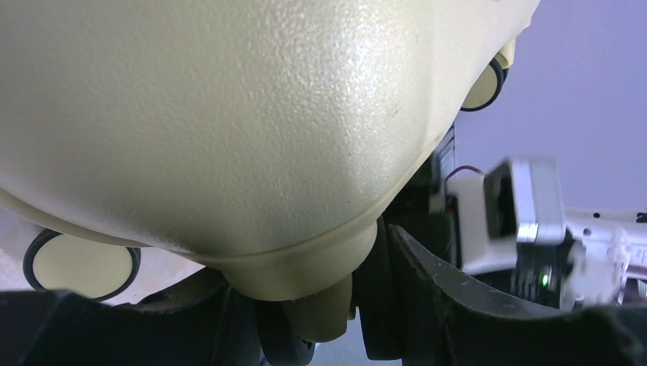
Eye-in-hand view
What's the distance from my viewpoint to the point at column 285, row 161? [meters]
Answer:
~0.072m.
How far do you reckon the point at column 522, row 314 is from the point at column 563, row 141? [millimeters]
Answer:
~747mm.
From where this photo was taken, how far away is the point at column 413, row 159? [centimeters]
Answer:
~9.0cm.
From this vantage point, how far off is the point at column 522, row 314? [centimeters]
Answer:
~3.2cm.
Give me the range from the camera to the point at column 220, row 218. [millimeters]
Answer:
~73mm.
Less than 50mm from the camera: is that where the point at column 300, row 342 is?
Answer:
No.
